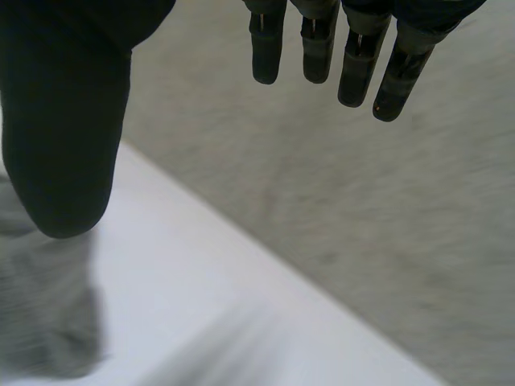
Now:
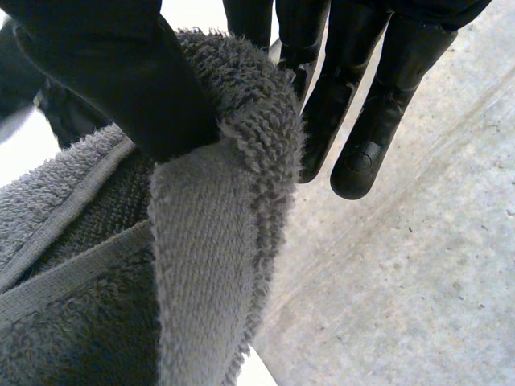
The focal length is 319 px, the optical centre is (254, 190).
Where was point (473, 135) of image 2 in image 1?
out of view
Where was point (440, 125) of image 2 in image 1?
out of view
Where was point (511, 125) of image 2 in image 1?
out of view
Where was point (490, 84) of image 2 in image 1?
out of view
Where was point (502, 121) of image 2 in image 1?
out of view
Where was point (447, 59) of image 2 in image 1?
out of view
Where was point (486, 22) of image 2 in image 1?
out of view
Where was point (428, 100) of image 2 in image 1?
out of view
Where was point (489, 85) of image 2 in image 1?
out of view
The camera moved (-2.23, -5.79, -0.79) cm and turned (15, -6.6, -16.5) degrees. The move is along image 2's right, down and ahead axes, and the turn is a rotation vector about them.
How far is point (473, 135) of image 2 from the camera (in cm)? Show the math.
Match in image 1: out of view, so can't triangulate
Estimated depth ~ 64.2 cm
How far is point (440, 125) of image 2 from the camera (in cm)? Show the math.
Match in image 1: out of view, so can't triangulate
Estimated depth ~ 67.8 cm
